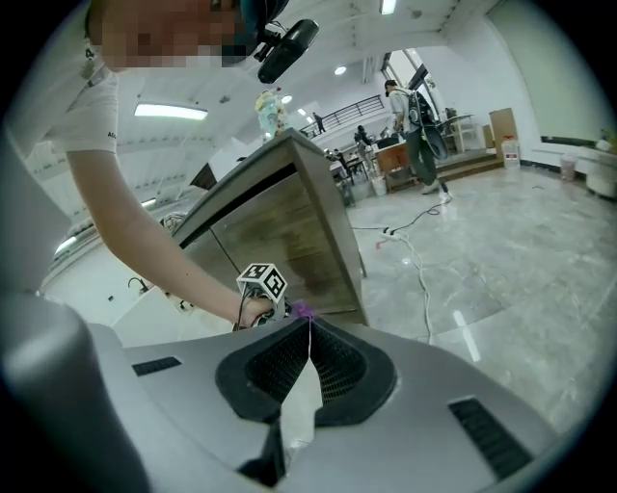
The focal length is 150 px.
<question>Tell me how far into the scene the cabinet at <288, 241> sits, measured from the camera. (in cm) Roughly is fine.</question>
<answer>39 cm.</answer>
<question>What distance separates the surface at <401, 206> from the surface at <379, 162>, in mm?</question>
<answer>1066 mm.</answer>
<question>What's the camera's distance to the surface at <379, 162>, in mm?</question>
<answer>2132 mm.</answer>
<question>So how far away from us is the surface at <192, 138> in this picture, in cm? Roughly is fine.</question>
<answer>225 cm.</answer>
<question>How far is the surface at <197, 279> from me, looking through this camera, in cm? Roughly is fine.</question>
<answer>21 cm.</answer>
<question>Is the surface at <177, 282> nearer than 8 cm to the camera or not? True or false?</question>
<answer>False.</answer>
